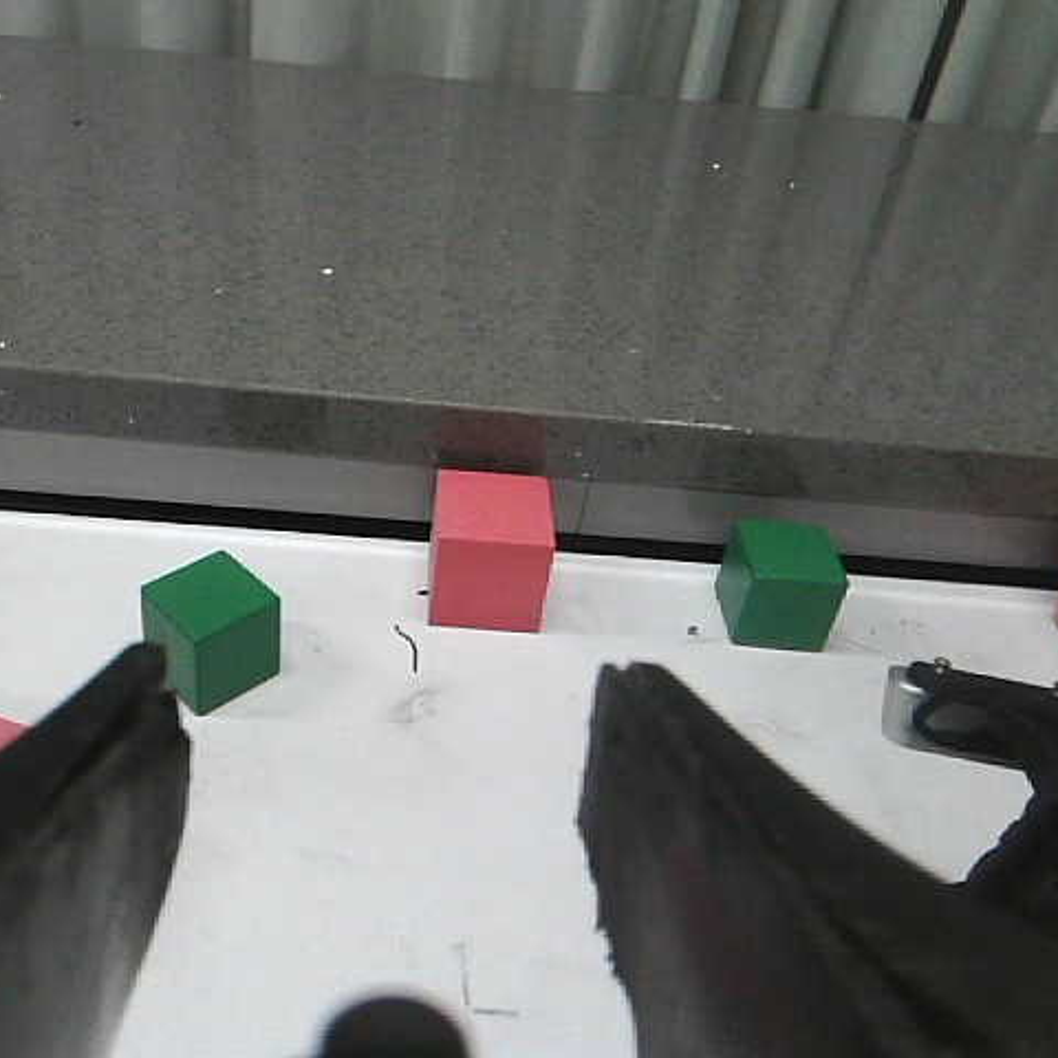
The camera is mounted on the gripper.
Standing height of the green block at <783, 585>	49 mm
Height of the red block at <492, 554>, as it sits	61 mm
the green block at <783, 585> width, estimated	66 mm
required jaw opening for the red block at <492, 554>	60 mm
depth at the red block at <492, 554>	536 mm
